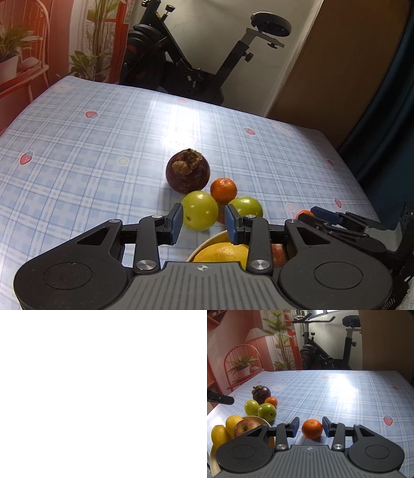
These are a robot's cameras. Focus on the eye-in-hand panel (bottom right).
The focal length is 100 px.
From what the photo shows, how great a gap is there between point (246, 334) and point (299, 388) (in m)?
0.880

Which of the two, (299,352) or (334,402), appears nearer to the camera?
(334,402)

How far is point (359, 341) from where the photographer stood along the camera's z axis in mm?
880

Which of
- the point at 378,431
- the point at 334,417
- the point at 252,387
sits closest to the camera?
the point at 378,431

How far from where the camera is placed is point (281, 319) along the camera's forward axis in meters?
0.822

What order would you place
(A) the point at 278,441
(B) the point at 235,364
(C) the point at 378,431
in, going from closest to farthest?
1. (A) the point at 278,441
2. (C) the point at 378,431
3. (B) the point at 235,364

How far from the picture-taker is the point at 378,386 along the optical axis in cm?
25.5

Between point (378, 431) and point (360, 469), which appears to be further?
point (378, 431)

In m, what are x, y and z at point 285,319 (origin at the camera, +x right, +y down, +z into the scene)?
(-0.282, -0.871, 0.848)

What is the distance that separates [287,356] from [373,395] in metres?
1.052

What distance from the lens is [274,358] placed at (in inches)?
38.39

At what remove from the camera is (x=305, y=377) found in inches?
15.86

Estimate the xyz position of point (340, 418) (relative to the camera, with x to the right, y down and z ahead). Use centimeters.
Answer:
(6.3, 4.9, 18.8)

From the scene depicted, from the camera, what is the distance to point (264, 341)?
0.819 metres

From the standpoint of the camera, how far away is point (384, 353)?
0.339m

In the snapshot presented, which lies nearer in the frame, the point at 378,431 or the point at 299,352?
the point at 378,431

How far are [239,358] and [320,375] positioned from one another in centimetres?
83.8

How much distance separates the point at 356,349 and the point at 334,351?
330 mm

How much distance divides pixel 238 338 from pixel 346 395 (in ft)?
3.367

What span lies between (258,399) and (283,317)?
108.6 centimetres

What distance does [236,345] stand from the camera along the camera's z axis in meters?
0.635

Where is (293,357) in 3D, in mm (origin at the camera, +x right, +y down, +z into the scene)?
(-202, -457, 1114)

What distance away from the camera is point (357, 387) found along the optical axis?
0.272 metres
